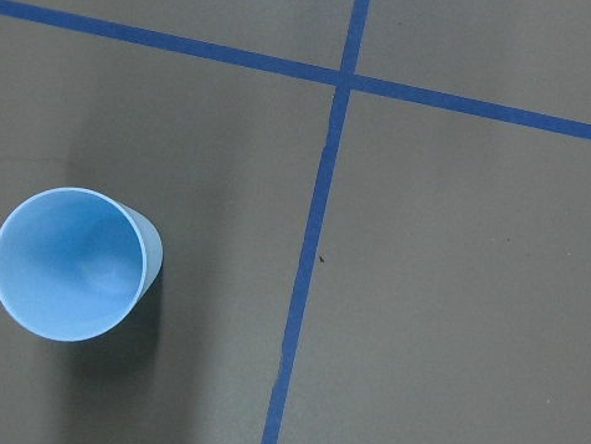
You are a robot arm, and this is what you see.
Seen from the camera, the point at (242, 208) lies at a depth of 0.38 metres.
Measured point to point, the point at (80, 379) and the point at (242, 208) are 0.15 metres apart.
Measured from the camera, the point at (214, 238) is 0.38 metres away.
